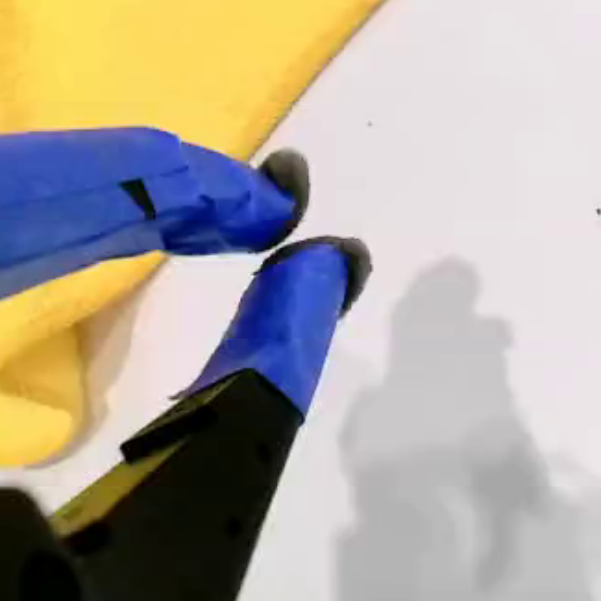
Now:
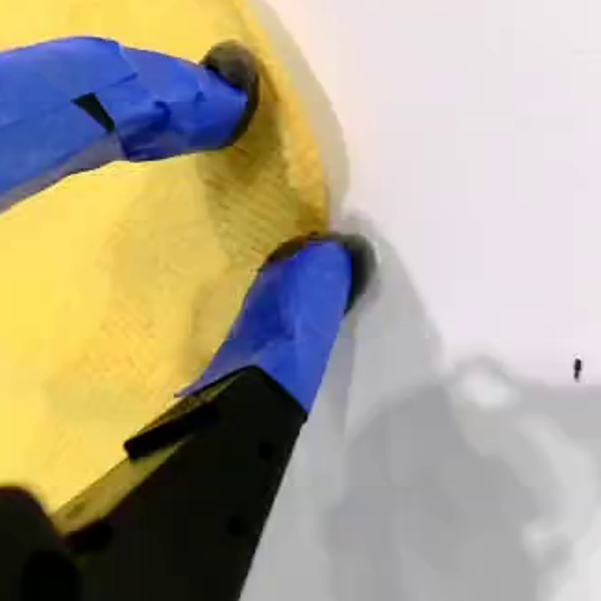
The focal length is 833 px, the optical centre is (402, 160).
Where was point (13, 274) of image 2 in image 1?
out of view
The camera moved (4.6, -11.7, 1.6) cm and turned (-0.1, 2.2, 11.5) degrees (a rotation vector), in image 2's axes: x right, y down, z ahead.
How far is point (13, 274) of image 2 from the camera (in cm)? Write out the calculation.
Match in image 1: out of view, so can't triangulate
Depth ≈ 18.0 cm
